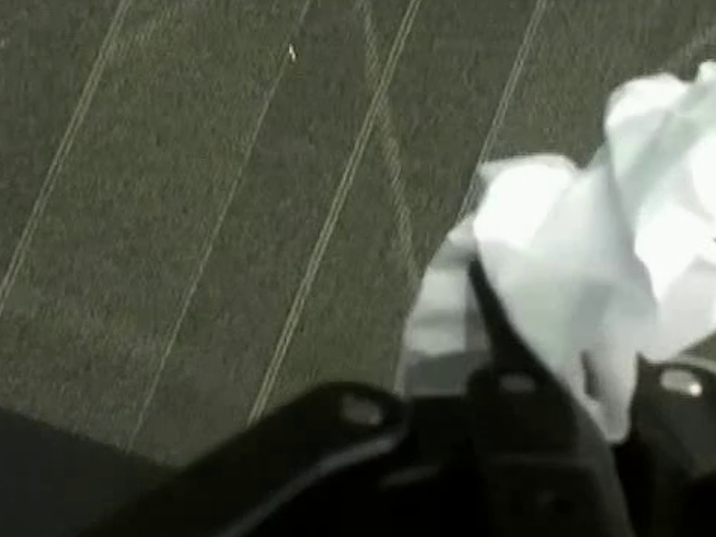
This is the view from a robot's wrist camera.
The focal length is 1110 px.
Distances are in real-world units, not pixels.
The segment joining the spot at pixel column 475, row 391 and the spot at pixel column 389, row 214 has a length of 83.3 centimeters.
The spot at pixel column 106, row 430 is at a depth of 91.0 centimeters.
The spot at pixel column 389, row 214 sits 95.8 centimeters from the camera.
The distance from the camera to the spot at pixel column 523, row 124 is 98.4 centimeters.
The spot at pixel column 140, row 341 lies at roughly 91.4 centimeters from the camera.
In terms of distance to the camera, between the spot at pixel column 475, row 391 and the spot at pixel column 244, row 376 the larger belongs to the spot at pixel column 244, row 376.
The spot at pixel column 189, row 98 appears at a camera distance of 91.2 centimeters.
